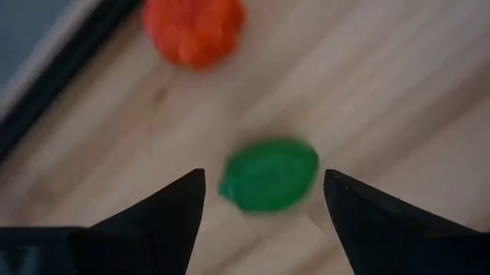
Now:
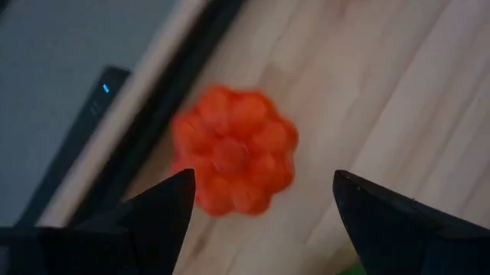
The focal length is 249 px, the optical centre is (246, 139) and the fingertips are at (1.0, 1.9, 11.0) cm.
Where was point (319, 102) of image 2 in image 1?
out of view
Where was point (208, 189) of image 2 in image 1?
[162, 35]
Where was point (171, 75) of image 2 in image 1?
out of view
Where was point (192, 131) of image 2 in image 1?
out of view
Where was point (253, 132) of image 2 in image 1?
out of view
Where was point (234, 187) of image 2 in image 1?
[182, 38]
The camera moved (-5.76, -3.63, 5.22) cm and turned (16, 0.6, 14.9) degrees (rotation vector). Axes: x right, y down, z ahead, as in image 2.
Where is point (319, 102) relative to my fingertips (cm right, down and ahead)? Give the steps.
Match in image 1: out of view, so can't triangulate
Depth ≈ 18.5 cm
Right of the camera = (x − centre x) × depth / focal length = (319 − 246) × 18.5 / 249 = 5.4 cm
Down from the camera = (y − centre y) × depth / focal length = (102 − 139) × 18.5 / 249 = -2.7 cm
From the fingertips = (right, down, depth) − fingertips = (5.4, -2.7, 18.5) − (1.0, 1.9, 11.0) = (4.4, -4.6, 7.5) cm
Between the fingers? no
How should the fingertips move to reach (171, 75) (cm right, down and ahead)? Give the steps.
Match in image 1: out of view, so can't triangulate
Depth ≈ 16.7 cm
Right of the camera = (x − centre x) × depth / focal length = (171 − 246) × 16.7 / 249 = -5.0 cm
Down from the camera = (y − centre y) × depth / focal length = (75 − 139) × 16.7 / 249 = -4.3 cm
From the fingertips = (right, down, depth) − fingertips = (-5.0, -4.3, 16.7) − (1.0, 1.9, 11.0) = (-6.0, -6.2, 5.7) cm
Between the fingers? no
